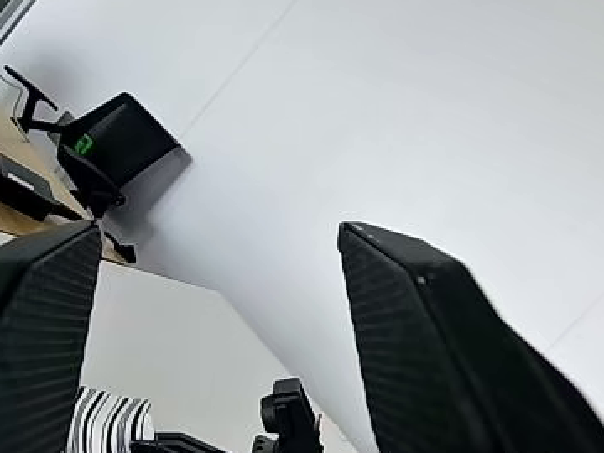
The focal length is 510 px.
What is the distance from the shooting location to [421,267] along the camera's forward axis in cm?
7.4

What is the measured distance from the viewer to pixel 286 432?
313mm

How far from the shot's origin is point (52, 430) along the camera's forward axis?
2.91 inches

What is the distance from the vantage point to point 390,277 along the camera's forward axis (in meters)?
0.078

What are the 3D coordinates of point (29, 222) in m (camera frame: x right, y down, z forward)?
(-0.321, -0.005, 0.563)

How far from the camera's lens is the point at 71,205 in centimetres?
67.4

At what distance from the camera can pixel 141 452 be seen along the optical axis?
0.307m

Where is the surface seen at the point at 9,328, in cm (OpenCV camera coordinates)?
(-3.7, 1.3, 6.1)

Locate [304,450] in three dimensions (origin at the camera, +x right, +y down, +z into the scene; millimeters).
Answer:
(1, 135, 314)

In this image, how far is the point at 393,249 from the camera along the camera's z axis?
81 mm

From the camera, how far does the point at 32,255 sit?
0.233ft

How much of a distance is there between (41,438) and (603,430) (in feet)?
0.230

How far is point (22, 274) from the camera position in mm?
66
